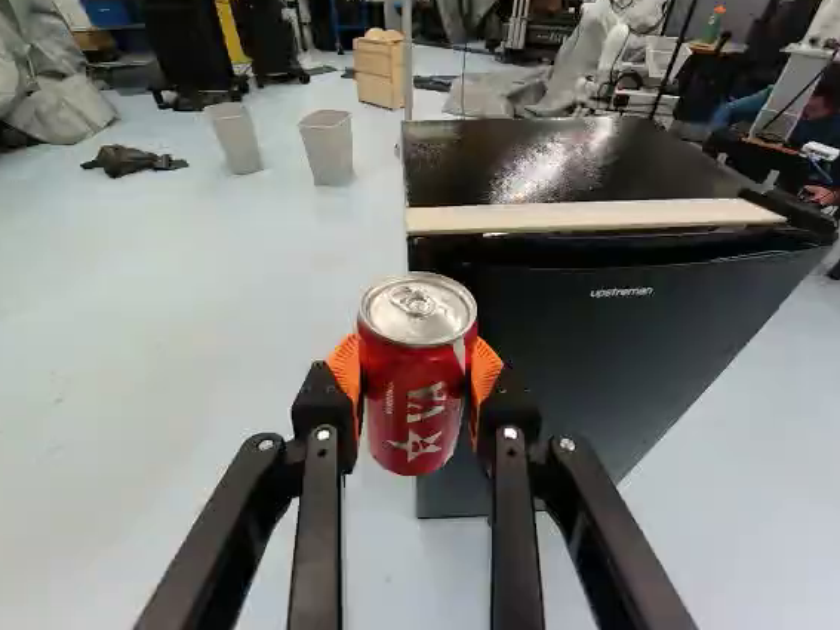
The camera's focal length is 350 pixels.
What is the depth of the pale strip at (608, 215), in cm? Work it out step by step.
Real span: about 42.5 cm
Edge pixels: (406, 222), (769, 211)
Apparent span = sqrt((769 - 406)^2 + (222 - 211)^2) = 363 px
Depth = focal length * real span / apparent span = 350 * 42.5 / 363 = 41.0 cm
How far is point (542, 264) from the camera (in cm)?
39.0
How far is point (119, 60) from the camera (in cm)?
421.5
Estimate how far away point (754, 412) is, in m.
1.082
